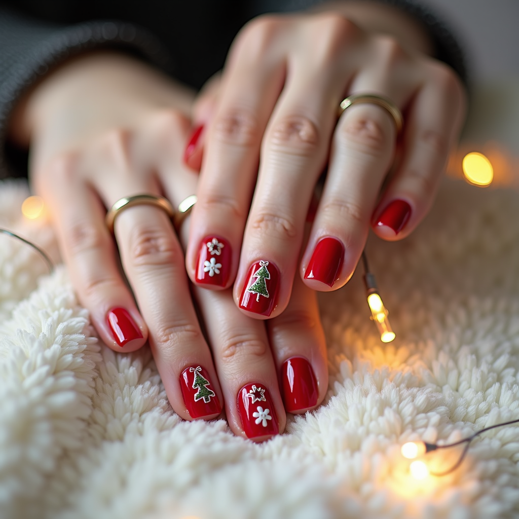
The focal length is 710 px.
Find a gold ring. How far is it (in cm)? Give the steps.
Position in the image: (137, 202)
Edges: (106, 213), (169, 200)
Span in pixels = √((169 − 106)² + (213 − 200)²) = 64 px
Actual span ≈ 2.0 cm
Distance = focal length × actual span ÷ span in pixels = 710 × 2.0 ÷ 64 = 22.2 cm
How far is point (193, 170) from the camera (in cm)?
23.7
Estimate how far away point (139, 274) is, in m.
0.21
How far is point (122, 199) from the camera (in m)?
0.22
